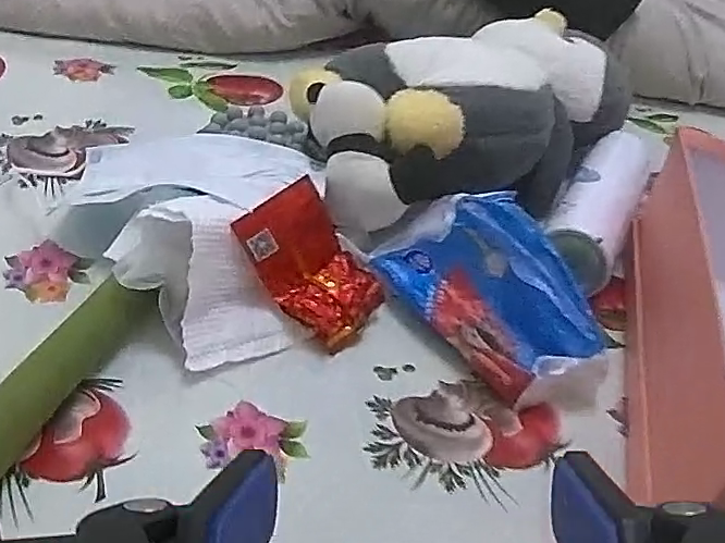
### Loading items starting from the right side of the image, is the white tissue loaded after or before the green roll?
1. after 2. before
2

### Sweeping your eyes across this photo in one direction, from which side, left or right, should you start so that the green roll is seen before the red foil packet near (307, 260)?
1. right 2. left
2

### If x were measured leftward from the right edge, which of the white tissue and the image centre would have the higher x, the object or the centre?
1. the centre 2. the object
2

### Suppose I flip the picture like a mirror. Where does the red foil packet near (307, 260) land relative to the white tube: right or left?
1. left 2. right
2

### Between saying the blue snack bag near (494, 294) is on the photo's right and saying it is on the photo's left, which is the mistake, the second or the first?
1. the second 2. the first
1

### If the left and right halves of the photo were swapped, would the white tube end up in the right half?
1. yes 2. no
2

